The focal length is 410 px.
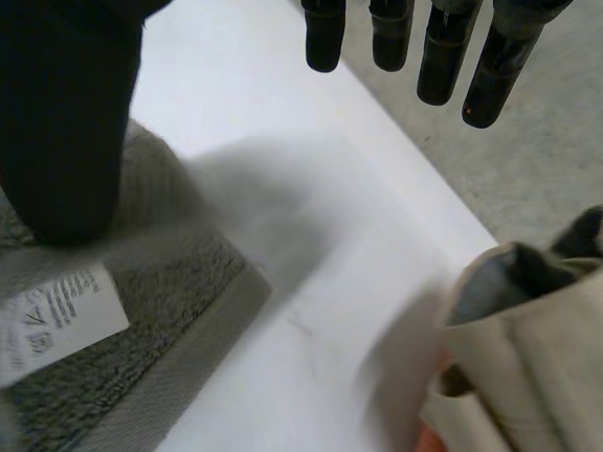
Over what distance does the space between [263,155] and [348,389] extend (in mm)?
151

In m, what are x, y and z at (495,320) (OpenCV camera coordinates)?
(0.064, 0.031, 0.135)

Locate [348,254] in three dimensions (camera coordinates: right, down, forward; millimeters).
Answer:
(31, 19, 271)

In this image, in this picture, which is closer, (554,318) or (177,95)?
(554,318)

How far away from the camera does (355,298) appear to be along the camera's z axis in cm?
24.9

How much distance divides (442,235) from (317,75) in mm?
209

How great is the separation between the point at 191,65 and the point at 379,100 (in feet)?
1.04

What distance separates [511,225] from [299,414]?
445 millimetres

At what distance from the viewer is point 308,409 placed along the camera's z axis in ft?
0.59

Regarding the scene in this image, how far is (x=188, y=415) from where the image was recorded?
0.482 ft

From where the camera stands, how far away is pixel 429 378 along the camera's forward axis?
25.2 cm

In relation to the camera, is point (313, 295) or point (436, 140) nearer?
point (313, 295)

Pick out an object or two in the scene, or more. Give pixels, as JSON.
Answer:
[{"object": "label", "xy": [50, 319]}]

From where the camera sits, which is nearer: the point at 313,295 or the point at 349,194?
the point at 313,295

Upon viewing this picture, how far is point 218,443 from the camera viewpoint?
14.8cm

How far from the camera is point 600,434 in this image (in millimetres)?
122

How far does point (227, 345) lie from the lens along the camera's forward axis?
170 millimetres

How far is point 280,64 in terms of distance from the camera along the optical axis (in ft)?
1.23
